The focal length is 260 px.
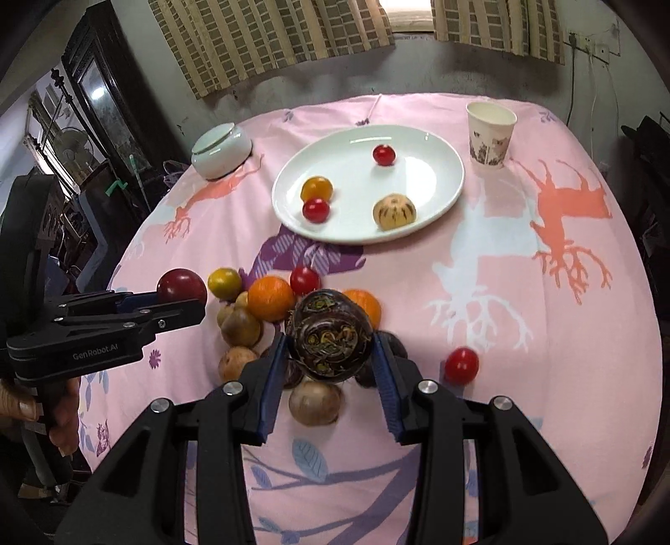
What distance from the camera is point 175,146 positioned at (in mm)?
1231

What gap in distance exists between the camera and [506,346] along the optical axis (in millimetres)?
180

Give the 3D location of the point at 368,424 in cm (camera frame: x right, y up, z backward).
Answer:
(3.0, -12.4, -18.6)

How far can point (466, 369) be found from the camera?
0.552 ft

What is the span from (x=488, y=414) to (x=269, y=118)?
720mm

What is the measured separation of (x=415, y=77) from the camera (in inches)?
29.20

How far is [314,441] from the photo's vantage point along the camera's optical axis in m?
0.187

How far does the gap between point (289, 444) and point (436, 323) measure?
0.171 m

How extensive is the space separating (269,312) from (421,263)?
0.159m

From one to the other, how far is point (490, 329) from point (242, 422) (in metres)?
0.211

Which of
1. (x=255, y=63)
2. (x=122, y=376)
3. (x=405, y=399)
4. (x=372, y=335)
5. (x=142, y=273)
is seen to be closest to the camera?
(x=405, y=399)

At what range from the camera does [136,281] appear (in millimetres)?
379

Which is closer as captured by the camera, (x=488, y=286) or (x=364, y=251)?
(x=488, y=286)

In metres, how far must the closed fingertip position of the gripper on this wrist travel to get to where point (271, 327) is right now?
0.147

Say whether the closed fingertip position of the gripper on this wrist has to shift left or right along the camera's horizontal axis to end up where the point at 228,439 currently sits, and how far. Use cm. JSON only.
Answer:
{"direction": "left", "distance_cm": 2.8}

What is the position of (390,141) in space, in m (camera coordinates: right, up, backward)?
(0.092, 0.212, -0.365)

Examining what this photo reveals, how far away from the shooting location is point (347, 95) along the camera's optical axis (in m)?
0.888

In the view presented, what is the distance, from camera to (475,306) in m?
0.210

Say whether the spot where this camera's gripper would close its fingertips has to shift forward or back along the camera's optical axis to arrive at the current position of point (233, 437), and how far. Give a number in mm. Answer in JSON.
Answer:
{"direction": "back", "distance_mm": 74}

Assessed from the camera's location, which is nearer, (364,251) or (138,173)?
(364,251)

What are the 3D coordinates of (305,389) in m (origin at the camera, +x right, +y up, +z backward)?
(-0.022, -0.091, -0.189)

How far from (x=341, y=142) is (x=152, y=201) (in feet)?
4.986

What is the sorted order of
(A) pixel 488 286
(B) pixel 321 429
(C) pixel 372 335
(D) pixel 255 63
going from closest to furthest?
1. (C) pixel 372 335
2. (B) pixel 321 429
3. (A) pixel 488 286
4. (D) pixel 255 63

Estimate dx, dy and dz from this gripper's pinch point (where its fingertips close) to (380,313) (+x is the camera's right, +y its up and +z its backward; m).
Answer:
(0.041, 0.003, -0.089)

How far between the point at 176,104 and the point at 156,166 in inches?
15.32

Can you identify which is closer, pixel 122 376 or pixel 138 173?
pixel 122 376

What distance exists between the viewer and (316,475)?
169 mm
